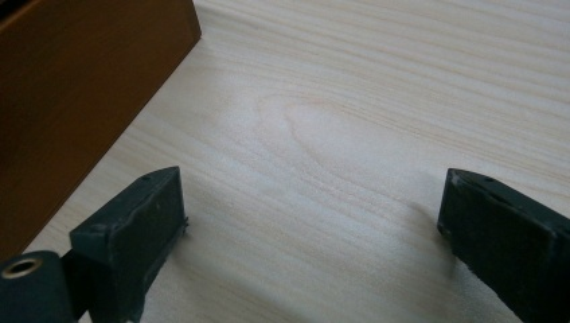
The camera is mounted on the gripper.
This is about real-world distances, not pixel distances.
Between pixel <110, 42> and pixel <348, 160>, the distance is ninety-three millimetres.
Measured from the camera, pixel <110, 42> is ninety-seven millimetres away.
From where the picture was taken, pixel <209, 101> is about one hundred twenty-five millimetres away.
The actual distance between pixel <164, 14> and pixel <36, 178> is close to seventy-four millimetres.
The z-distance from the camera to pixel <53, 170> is ninety-four millimetres.
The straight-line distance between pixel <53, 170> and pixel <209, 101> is sixty millimetres.
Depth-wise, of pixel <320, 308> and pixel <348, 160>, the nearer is pixel <320, 308>.
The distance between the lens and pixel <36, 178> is ninety-one millimetres.
